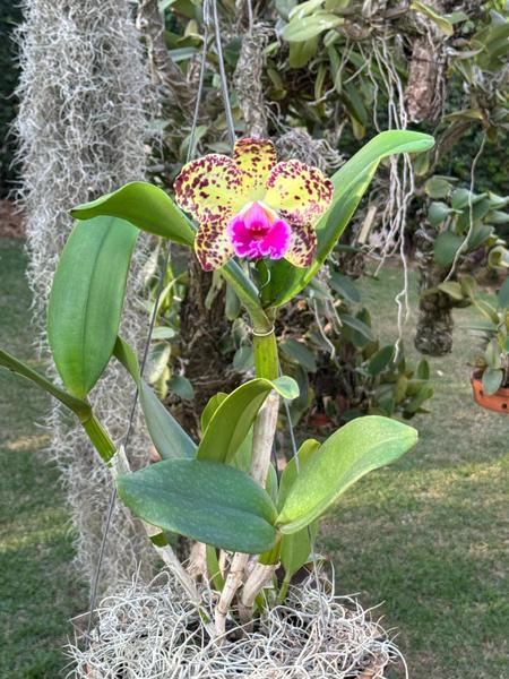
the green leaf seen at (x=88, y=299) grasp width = 2 inches
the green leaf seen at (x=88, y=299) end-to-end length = 5 inches
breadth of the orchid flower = 4 inches
